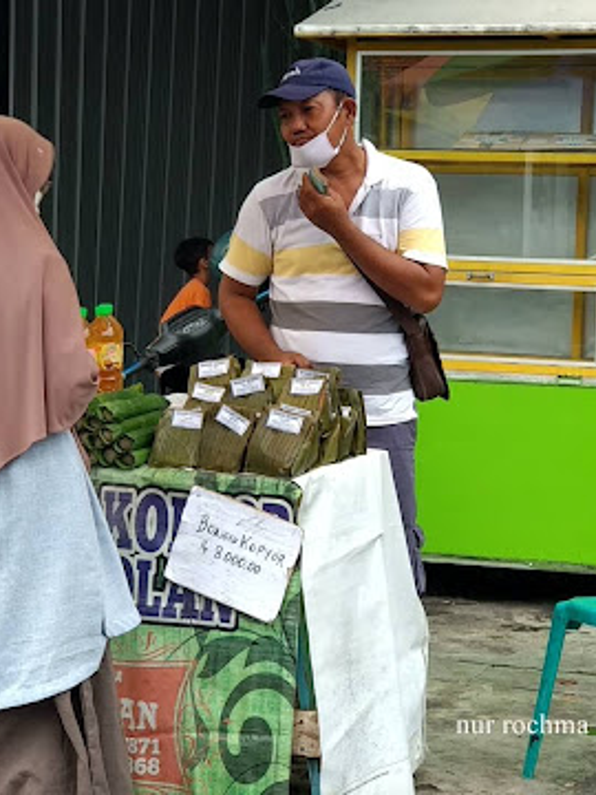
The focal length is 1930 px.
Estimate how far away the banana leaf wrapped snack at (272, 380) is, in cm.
484.0
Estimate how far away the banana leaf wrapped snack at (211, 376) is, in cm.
488.3
